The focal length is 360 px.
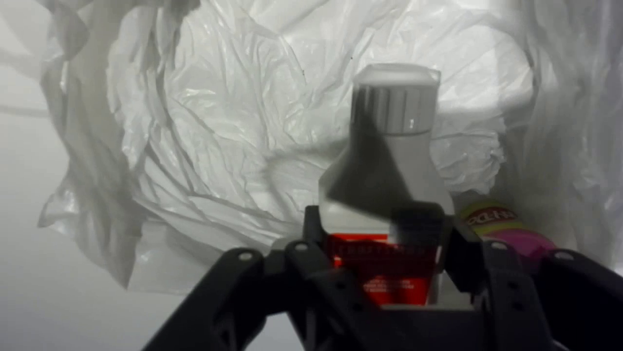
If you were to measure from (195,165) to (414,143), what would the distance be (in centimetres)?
16.0

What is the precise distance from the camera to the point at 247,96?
0.226m

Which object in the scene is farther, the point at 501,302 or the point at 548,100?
the point at 548,100

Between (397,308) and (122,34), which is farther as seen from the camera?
(122,34)

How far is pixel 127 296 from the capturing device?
1.127ft

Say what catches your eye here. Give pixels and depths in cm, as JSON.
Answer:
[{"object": "red-labelled bottle", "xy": [387, 181], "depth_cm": 13.6}]

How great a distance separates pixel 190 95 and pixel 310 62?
0.079 meters

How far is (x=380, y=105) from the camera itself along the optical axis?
0.432 feet

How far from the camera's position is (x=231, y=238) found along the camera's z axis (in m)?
0.256

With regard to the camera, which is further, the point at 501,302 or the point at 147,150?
the point at 147,150

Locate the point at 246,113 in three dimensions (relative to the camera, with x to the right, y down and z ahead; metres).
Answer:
(-0.042, -0.040, 0.231)

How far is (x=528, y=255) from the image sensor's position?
176mm

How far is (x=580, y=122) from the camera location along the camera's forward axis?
0.627ft

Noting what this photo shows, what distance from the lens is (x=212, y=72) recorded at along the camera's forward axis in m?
0.222

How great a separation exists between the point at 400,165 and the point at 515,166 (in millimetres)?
122

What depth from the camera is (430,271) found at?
0.140 meters

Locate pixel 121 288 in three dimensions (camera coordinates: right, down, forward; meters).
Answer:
(-0.181, 0.108, 0.340)

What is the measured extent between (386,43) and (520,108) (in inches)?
3.39
